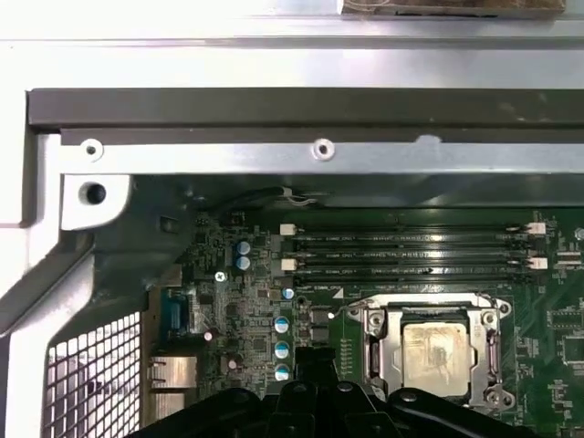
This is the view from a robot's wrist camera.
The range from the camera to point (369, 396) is 110mm.
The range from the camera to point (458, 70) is 261mm.
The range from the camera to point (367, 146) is 78mm.
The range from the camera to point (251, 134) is 78mm.
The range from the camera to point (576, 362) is 223mm.
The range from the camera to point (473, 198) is 200mm.
